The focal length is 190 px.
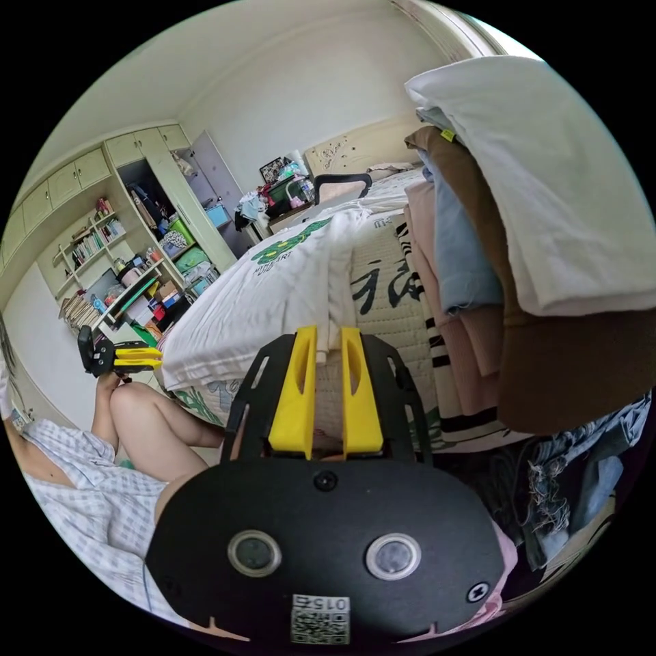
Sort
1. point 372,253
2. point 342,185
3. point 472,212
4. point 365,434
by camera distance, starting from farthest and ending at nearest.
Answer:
point 342,185
point 372,253
point 472,212
point 365,434

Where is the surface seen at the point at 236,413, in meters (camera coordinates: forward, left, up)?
(0.068, 0.036, -0.033)

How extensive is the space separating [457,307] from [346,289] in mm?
127

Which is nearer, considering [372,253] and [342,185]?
[372,253]

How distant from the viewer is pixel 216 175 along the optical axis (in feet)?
6.218

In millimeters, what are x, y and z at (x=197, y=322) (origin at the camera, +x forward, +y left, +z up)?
(334, 262, 17)

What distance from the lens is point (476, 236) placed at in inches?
3.62

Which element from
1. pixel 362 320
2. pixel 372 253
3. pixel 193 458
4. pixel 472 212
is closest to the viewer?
pixel 472 212

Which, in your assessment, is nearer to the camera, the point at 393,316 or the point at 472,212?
the point at 472,212

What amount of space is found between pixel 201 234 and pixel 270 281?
2.447 metres

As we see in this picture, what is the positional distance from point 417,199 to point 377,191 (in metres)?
0.805

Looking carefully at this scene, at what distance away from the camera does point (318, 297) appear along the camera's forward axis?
0.212 meters

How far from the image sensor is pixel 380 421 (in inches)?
2.56

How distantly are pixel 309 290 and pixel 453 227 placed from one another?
166 millimetres

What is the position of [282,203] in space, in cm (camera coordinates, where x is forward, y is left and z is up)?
(175.8, 48.1, 135.7)

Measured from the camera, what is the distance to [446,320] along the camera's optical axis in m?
0.128

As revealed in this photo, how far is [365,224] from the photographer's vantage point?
15.07 inches

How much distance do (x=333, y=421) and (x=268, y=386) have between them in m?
0.149

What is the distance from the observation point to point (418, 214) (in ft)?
0.666

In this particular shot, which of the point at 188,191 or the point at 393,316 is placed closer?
the point at 393,316

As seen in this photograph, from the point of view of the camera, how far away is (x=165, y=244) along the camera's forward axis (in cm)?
155.1

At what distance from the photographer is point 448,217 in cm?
11.9

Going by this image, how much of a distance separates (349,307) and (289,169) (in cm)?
220.3
